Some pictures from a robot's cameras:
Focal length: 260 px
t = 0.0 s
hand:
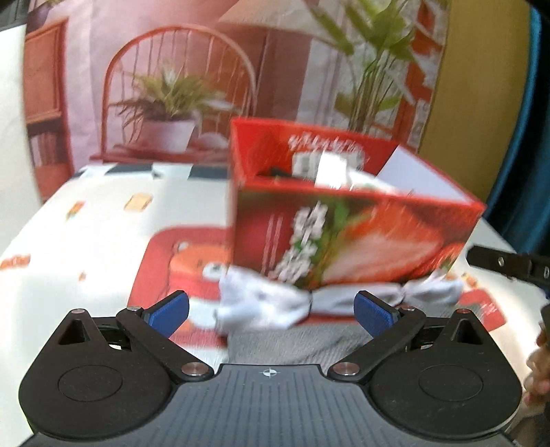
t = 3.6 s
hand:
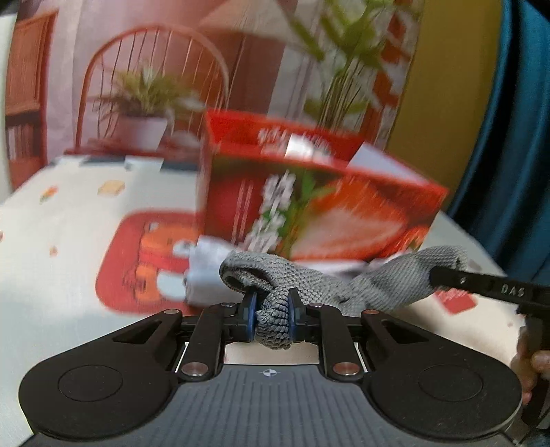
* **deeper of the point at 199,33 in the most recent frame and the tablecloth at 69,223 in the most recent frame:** The point at 199,33 in the most recent frame.
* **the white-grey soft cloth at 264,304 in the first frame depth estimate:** 21.0 centimeters.
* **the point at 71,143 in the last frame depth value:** 51.8 centimeters.
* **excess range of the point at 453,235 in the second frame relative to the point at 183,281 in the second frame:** 26.1 centimeters.
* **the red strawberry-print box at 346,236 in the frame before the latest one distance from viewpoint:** 21.9 centimeters.
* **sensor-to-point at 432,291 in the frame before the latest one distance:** 24.4 centimeters.
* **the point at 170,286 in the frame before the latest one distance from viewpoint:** 24.5 centimeters.
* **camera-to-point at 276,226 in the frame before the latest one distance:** 20.2 centimeters.
